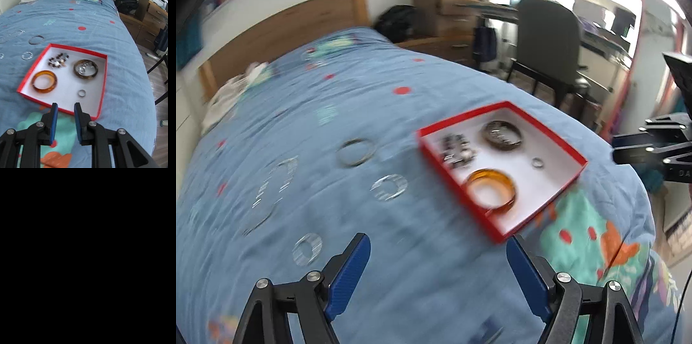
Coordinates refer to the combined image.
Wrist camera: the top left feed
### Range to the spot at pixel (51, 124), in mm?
77 mm

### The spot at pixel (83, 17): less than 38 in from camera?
yes

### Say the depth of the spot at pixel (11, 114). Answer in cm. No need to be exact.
20 cm

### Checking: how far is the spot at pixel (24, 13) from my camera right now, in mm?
560 mm

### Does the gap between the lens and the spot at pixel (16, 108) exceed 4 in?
yes

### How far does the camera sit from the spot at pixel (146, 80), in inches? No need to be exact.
13 in

